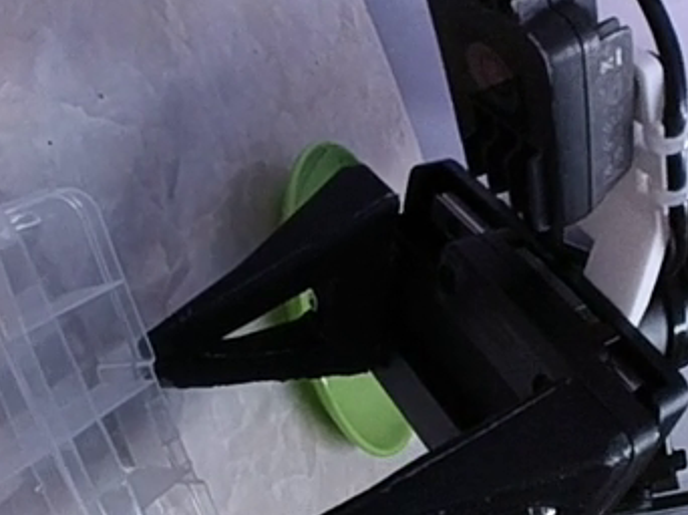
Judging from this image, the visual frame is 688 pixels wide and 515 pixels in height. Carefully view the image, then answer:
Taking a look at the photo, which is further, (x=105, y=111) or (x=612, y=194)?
(x=105, y=111)

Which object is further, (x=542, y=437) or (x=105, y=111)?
(x=105, y=111)

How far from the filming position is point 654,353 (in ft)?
0.500

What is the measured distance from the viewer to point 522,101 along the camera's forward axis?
12.3 cm

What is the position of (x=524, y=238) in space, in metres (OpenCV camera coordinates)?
(0.046, -0.005, 0.179)

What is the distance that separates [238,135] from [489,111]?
17.6cm

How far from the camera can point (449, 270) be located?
0.181 m

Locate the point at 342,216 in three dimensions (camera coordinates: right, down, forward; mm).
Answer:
(0, -11, 189)

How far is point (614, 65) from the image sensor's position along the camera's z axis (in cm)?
11.8

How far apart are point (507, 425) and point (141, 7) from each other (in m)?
0.202

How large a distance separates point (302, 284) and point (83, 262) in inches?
2.46

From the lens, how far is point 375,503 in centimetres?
13.3

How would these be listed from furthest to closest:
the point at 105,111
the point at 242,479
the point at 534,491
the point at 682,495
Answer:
the point at 682,495 → the point at 242,479 → the point at 105,111 → the point at 534,491

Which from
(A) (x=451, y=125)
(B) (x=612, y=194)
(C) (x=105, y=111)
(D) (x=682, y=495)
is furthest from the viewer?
(D) (x=682, y=495)

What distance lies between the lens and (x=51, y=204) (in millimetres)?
184

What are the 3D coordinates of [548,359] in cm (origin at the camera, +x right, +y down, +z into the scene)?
(4.5, 2.2, 15.1)

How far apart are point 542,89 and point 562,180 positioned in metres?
0.022

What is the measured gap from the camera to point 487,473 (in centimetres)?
13.3

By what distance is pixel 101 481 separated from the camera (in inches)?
6.94

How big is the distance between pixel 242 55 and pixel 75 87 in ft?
0.417

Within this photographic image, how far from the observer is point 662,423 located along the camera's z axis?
0.476ft

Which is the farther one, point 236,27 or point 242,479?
point 236,27
